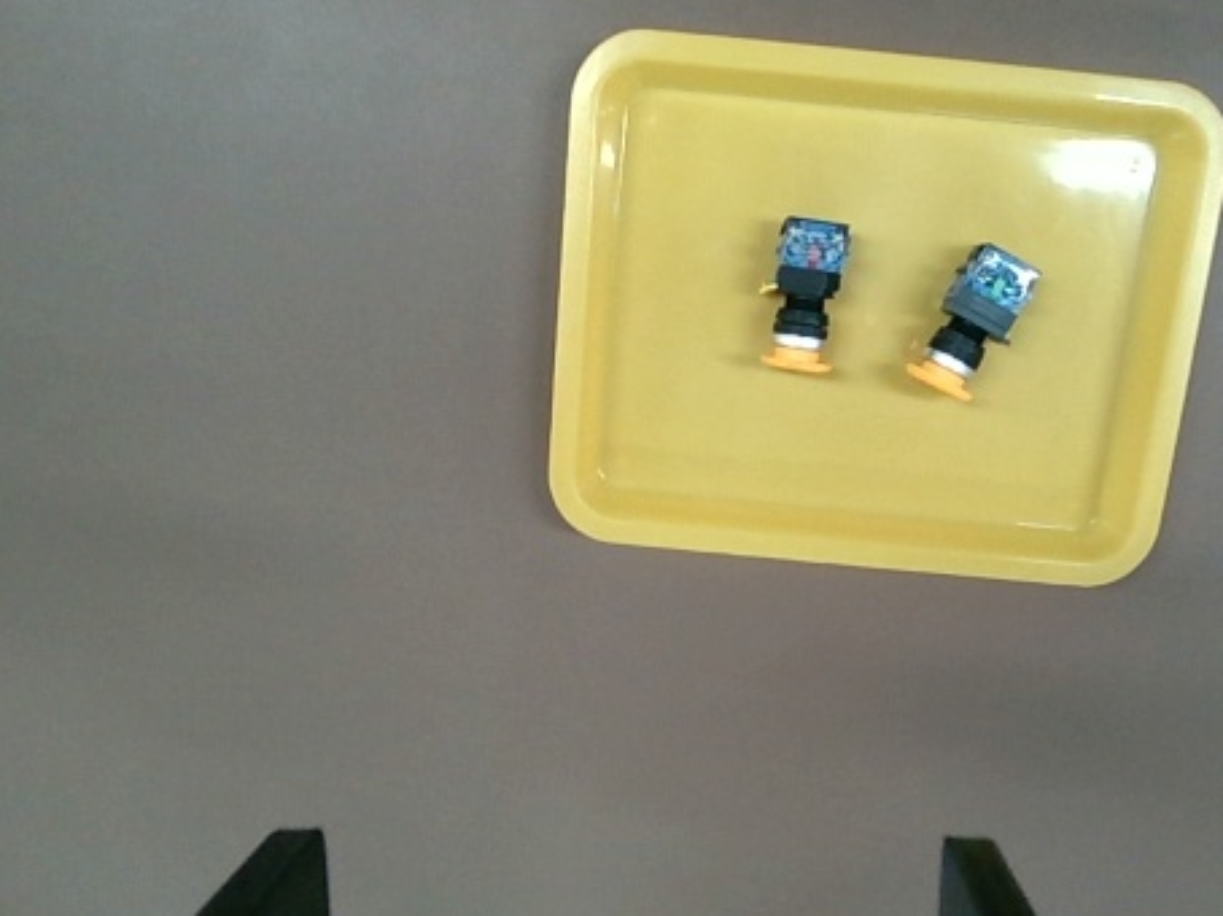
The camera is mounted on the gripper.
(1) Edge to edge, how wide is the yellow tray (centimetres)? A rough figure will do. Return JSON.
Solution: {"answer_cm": 34}
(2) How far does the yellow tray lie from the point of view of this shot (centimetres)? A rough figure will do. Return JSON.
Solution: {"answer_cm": 55}
